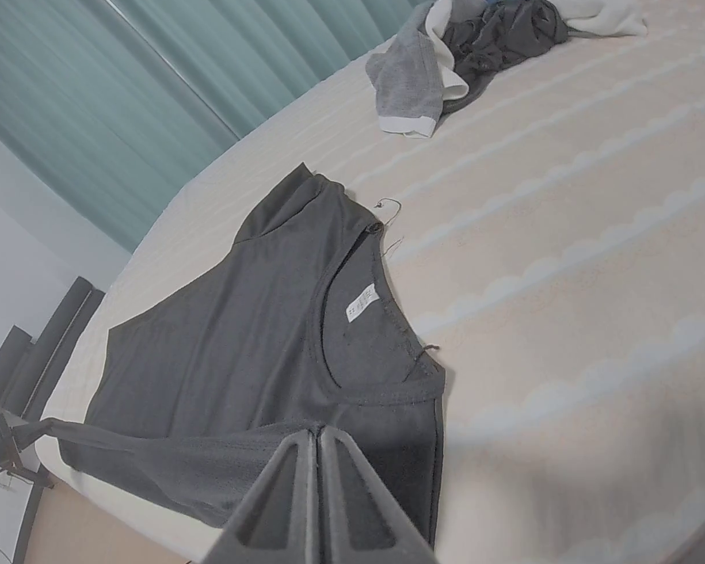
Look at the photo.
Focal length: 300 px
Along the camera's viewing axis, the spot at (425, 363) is 175 millimeters out.
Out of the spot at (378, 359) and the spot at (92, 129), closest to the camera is the spot at (378, 359).
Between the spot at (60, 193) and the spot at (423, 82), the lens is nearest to the spot at (423, 82).
